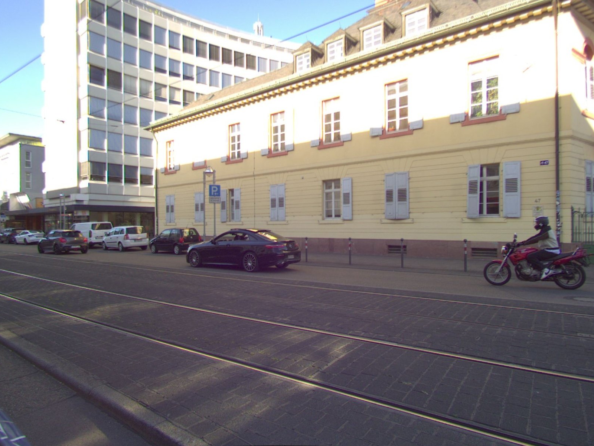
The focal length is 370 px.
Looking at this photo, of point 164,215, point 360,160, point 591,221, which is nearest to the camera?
point 591,221

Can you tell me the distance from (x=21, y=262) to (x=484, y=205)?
20.0 metres

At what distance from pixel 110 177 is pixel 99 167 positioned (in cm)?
150

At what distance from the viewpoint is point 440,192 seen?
15.6m

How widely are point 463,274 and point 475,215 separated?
4238 mm

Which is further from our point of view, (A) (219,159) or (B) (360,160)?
(A) (219,159)

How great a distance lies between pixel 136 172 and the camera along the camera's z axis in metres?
40.3

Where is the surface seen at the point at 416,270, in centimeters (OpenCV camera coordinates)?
(393, 150, 1239)

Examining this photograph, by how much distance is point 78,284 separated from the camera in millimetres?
9235

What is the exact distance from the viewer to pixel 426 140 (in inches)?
627

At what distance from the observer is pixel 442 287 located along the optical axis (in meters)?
9.03

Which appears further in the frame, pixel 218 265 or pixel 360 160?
pixel 360 160

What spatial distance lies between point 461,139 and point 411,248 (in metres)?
4.75

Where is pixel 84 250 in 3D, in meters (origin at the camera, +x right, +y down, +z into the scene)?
(-12.68, 1.58, 21.61)

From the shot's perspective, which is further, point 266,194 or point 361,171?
point 266,194

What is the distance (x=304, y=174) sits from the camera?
1981 cm

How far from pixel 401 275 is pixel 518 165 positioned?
6.66 meters

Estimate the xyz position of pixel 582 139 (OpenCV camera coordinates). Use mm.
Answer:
(10115, -2879, 13569)

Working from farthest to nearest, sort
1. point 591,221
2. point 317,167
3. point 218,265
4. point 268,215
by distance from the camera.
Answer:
point 268,215 > point 317,167 > point 591,221 > point 218,265

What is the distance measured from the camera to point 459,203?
15202 mm

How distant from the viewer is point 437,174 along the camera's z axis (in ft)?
51.5

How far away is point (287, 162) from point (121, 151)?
87.1 feet

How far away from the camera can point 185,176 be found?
1029 inches
